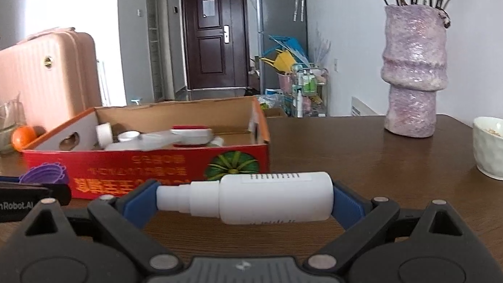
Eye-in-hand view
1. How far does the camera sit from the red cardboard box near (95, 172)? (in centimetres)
Somewhere near 28cm.
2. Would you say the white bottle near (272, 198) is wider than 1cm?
yes
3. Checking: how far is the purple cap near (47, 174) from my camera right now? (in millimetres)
The purple cap near (47, 174) sits about 195mm away.
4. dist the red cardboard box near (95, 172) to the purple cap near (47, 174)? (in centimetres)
That's roughly 8cm.
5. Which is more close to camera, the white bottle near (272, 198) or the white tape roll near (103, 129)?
That would be the white bottle.
